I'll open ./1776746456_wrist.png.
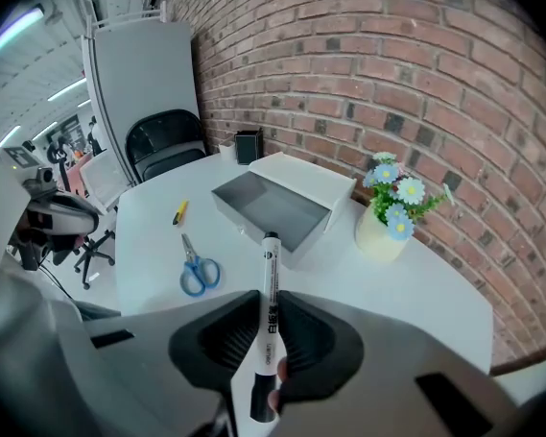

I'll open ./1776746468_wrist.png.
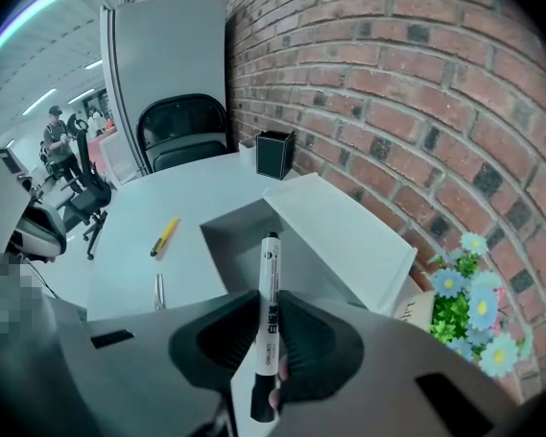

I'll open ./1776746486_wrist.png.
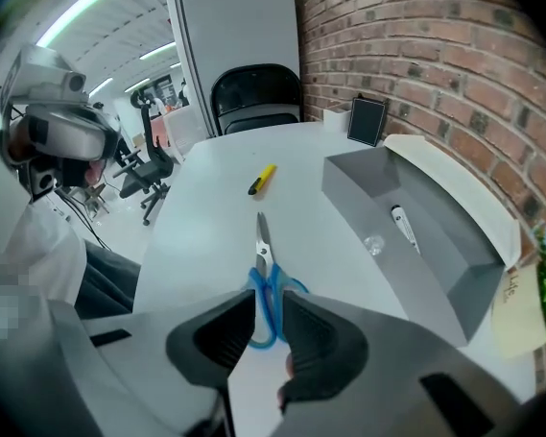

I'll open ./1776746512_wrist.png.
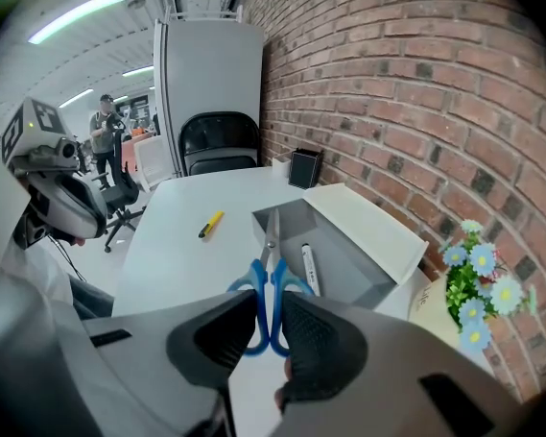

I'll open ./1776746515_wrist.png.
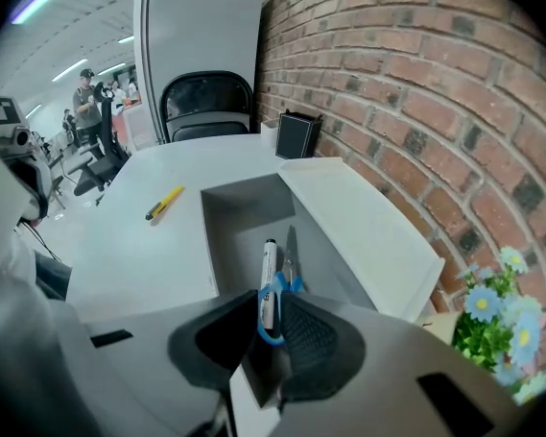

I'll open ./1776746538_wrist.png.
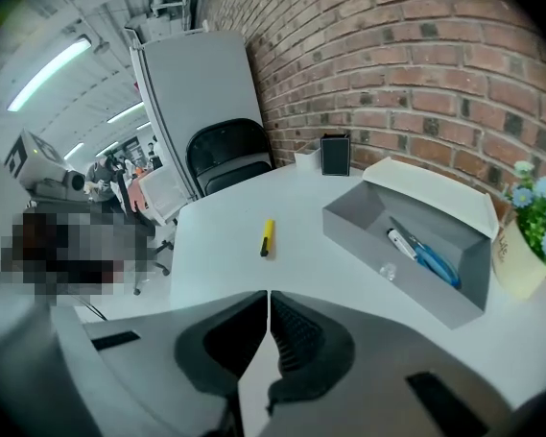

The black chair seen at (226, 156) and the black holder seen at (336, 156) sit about 522 mm from each other.
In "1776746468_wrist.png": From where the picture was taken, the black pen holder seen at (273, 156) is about 381 mm away.
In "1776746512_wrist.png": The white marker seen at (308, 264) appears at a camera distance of 230 mm.
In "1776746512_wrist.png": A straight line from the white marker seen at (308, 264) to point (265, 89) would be 1052 mm long.
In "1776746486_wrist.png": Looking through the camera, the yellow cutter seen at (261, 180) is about 237 mm away.
